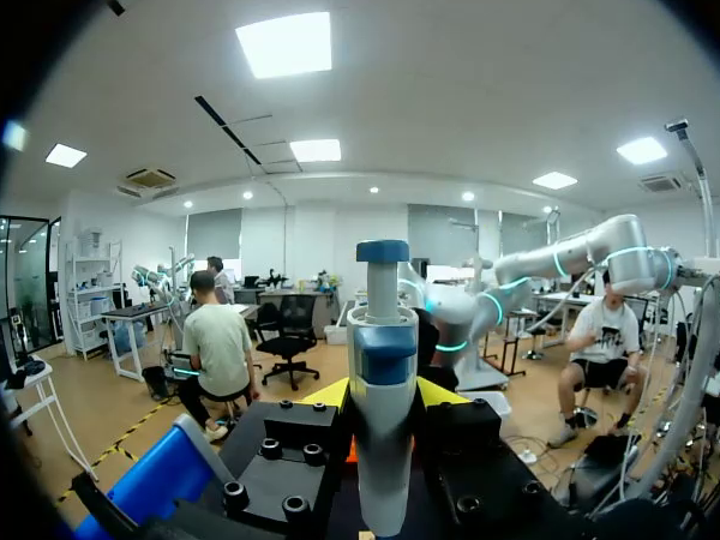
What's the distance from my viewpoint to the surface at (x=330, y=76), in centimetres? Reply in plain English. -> The camera is separated from the surface at (x=330, y=76) by 155.2 cm.
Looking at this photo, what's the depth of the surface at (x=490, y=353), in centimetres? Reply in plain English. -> The surface at (x=490, y=353) is at a depth of 299.8 cm.
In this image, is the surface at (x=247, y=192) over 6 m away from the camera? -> No.
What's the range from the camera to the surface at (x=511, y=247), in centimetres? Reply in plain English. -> The estimated depth of the surface at (x=511, y=247) from the camera is 553.1 cm.
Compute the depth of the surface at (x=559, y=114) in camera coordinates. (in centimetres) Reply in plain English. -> Along the camera's viewing axis, the surface at (x=559, y=114) is 150.1 cm out.
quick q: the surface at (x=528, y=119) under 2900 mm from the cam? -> Yes.
